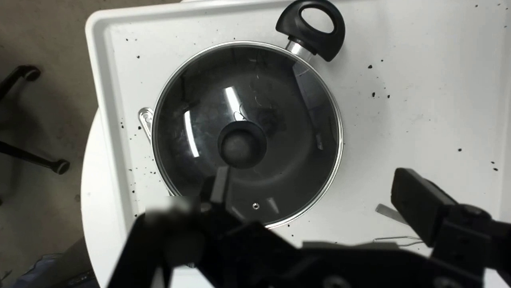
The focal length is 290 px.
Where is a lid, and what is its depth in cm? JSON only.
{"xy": [210, 132], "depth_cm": 48.0}
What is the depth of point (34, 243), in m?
1.461
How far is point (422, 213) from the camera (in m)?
0.133
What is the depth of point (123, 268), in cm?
8.5
